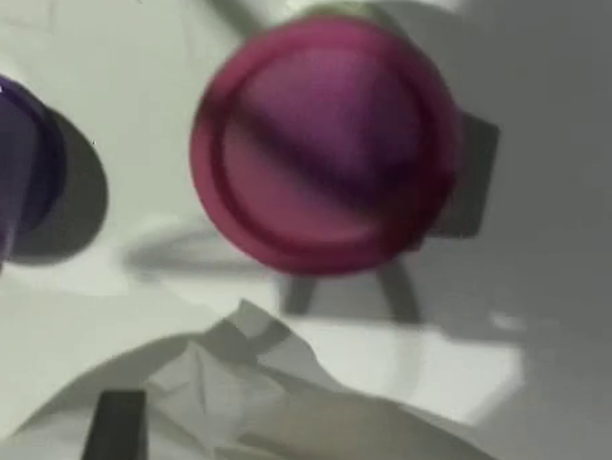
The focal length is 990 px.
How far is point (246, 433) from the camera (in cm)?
24.9
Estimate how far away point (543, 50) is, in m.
0.22
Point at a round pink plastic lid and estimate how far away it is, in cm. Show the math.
Location: (328, 143)
Opposite edges: (202, 205), (449, 88)
Apparent span = sqrt((449 - 202)^2 + (205 - 88)^2) = 273 px
Real span ≈ 5.1 cm
Distance = focal length * real span / apparent span = 990 * 5.1 / 273 = 18.5 cm
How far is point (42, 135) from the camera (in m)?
0.25
